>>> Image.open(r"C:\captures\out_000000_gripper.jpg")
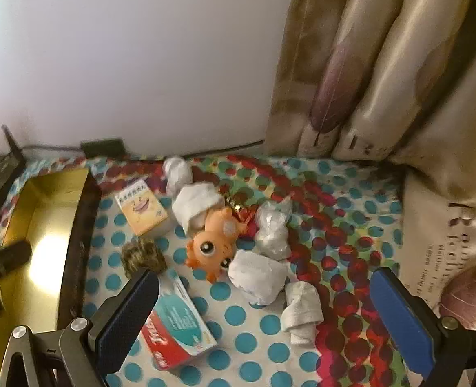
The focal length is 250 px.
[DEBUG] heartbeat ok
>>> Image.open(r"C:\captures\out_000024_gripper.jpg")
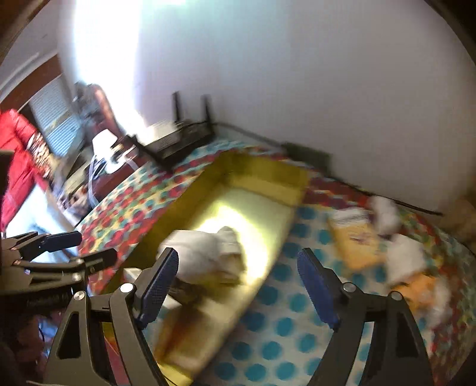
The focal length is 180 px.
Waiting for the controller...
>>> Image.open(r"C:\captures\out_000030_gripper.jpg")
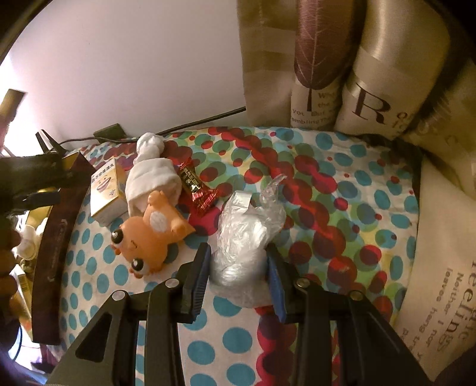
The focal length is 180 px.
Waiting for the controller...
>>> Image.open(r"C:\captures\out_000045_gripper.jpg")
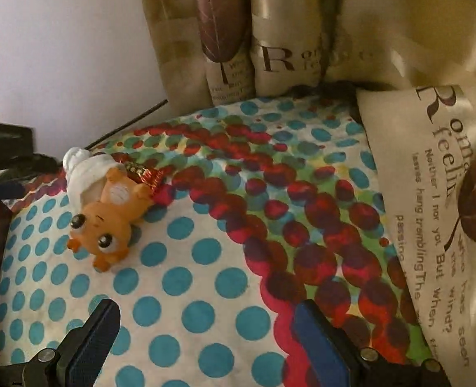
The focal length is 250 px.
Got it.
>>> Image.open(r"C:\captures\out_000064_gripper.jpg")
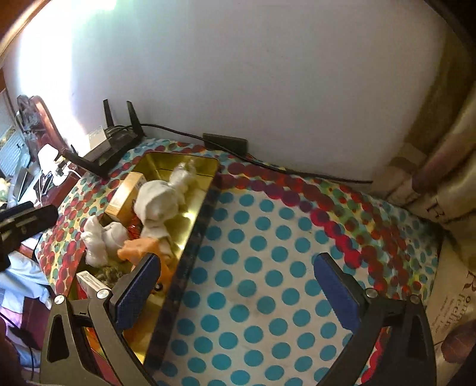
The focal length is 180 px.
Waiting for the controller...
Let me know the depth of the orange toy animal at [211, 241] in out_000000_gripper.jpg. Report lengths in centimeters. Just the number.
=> 26.9
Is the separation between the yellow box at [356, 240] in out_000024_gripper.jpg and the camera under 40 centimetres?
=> Yep.
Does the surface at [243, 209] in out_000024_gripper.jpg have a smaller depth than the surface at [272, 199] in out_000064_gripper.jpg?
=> Yep.
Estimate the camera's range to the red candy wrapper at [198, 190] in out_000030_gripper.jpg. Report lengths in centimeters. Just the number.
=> 18.3
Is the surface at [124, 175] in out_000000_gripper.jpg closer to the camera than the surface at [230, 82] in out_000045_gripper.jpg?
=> Nope.
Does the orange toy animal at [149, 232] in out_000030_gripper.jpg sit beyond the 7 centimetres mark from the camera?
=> Yep.
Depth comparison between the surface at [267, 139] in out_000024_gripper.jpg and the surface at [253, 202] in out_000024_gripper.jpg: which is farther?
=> surface at [267, 139] in out_000024_gripper.jpg
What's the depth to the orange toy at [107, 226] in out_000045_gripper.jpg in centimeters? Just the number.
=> 18.0
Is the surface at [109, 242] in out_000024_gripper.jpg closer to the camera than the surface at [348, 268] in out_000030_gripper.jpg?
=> Nope.
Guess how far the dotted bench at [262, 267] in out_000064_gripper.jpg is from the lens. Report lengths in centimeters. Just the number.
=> 24.1
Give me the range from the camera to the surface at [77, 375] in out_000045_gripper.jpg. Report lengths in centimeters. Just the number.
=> 5.2
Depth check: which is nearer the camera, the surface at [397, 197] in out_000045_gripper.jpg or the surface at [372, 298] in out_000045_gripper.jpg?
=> surface at [372, 298] in out_000045_gripper.jpg
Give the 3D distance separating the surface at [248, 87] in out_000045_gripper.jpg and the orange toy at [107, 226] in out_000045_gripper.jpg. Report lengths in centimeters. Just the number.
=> 25.1
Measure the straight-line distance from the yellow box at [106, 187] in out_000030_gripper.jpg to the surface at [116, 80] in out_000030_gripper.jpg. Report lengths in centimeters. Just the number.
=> 18.3
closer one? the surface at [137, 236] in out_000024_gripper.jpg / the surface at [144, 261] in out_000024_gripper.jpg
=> surface at [144, 261] in out_000024_gripper.jpg
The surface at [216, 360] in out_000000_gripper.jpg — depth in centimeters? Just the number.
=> 22.0
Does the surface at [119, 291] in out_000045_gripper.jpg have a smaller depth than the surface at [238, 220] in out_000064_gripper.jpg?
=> Yep.
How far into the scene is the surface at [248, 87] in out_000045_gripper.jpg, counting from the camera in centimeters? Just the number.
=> 32.2
